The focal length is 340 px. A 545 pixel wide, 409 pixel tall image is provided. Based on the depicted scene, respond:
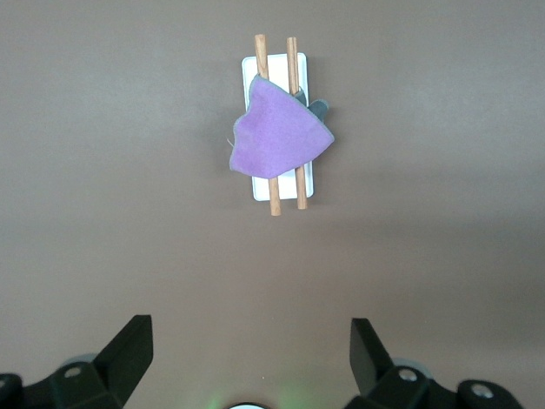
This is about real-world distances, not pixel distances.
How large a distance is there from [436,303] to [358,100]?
416 millimetres

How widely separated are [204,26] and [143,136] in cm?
21.0

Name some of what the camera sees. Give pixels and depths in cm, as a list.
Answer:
- towel (276, 135): 45.5 cm
- rack (287, 190): 59.1 cm

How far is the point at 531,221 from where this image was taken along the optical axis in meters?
0.616

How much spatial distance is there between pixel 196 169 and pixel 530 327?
722 millimetres

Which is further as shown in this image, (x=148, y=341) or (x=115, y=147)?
(x=115, y=147)

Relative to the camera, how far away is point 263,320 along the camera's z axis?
659mm

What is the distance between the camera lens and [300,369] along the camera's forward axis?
2.234ft

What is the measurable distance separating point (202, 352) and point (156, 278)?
0.179m

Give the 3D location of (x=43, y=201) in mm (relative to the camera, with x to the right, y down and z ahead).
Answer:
(-419, -6, 613)

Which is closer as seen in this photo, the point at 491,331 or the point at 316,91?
the point at 316,91

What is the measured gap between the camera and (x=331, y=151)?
59.4cm

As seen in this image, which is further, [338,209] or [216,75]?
[338,209]

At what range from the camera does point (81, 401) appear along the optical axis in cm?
9.0

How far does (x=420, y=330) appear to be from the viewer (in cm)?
66.2

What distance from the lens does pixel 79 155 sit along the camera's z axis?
0.596 m

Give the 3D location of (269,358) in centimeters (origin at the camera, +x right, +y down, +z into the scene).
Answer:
(-0.5, 31.3, 67.6)

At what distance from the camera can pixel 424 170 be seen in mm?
599
